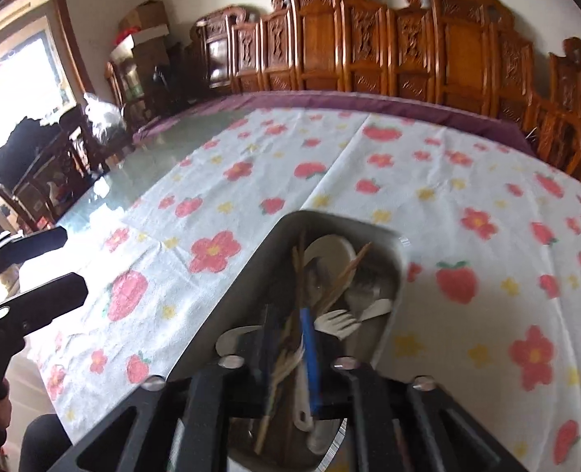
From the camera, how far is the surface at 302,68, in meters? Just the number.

1.117

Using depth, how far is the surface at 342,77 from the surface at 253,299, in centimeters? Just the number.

121.3

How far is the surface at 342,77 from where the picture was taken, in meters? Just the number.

1.049

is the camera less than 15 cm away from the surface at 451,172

No.

